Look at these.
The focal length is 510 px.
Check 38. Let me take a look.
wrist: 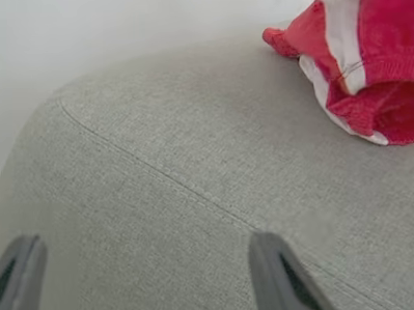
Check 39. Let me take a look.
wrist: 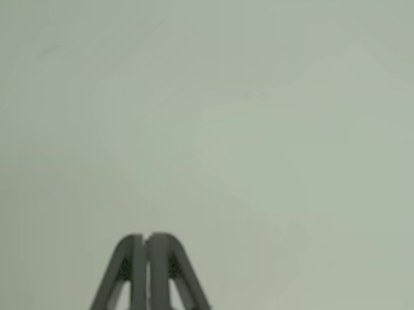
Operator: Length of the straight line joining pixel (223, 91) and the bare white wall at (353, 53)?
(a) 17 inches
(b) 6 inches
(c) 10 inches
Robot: b
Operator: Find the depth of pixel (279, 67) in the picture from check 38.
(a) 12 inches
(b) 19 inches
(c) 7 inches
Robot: b
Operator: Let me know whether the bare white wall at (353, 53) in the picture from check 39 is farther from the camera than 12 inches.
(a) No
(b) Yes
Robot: b
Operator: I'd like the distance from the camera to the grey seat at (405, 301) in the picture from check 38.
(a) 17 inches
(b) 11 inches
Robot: b
